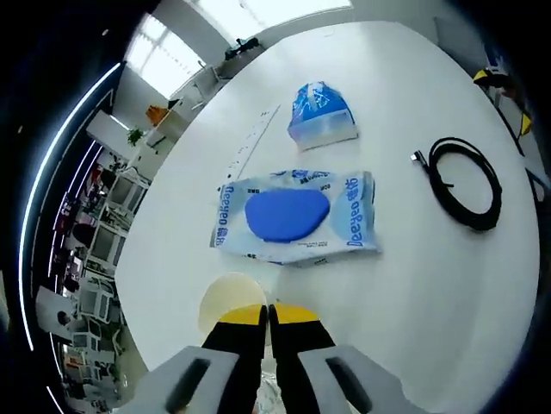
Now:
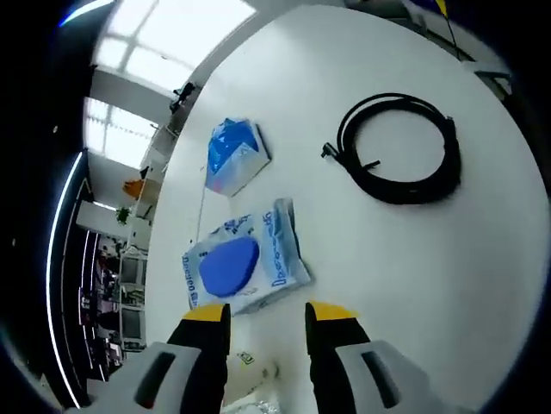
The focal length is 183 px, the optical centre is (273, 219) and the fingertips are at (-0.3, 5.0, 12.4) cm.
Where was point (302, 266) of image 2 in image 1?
[375, 238]
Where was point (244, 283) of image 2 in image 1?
[306, 234]
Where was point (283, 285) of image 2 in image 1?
[358, 248]
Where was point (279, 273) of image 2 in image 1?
[354, 236]
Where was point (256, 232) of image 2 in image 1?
[332, 191]
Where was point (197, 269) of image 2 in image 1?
[243, 204]
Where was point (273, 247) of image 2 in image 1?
[351, 210]
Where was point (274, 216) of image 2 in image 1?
[362, 183]
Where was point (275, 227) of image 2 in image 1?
[362, 193]
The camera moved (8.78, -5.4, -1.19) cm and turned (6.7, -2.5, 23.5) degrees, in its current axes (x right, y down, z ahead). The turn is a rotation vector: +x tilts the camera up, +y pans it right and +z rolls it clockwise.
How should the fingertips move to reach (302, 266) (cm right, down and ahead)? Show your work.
Match in image 1: (375, 238)
Lens distortion: too large to triangulate
Depth by eye ≈ 17.3 cm
Right of the camera ≈ 2.9 cm
Down from the camera ≈ 4.7 cm
Offset = (right, down, depth) - fingertips = (2.9, 4.7, 17.3) - (-0.3, 5.0, 12.4) = (3.2, -0.3, 4.9) cm
Is that point where the fingertips would close? no
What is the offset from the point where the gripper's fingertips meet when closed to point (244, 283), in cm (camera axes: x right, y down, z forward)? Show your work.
Match in image 1: (306, 234)
Lens distortion: small
Without the rotation = (306, 234) rotated by (-6.7, 2.5, -23.5) degrees = (322, 239)
Disparity in x = 322 - 244 = 78 px
Pixels from centre = 322 - 273 = 49 px
Depth = (focal length · move right - pixels from centre · move ahead) / disparity = (183 · 8.78 - 49 · (-1.19)) / 78 = (1606.74 - (-58.31)) / 78 = 1665.05 / 78 = 21.3 cm
Right of the camera ≈ -3.5 cm
Down from the camera ≈ 7.9 cm
Offset = (right, down, depth) - fingertips = (-3.5, 7.9, 21.3) - (-0.3, 5.0, 12.4) = (-3.2, 2.9, 8.9) cm
Is that point where the fingertips would close? no
